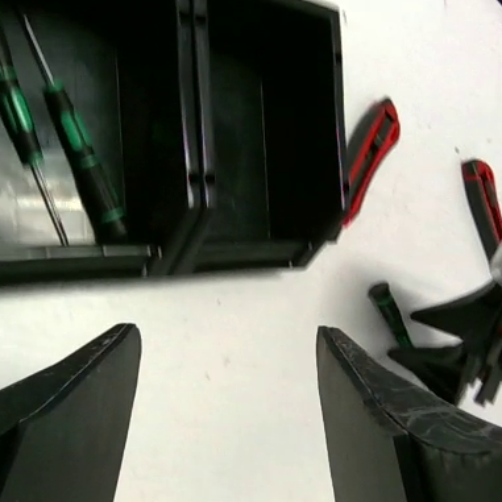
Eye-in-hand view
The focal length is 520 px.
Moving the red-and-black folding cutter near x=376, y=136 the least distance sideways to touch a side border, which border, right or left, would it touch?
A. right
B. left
A. right
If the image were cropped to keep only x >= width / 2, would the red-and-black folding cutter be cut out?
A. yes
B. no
B. no
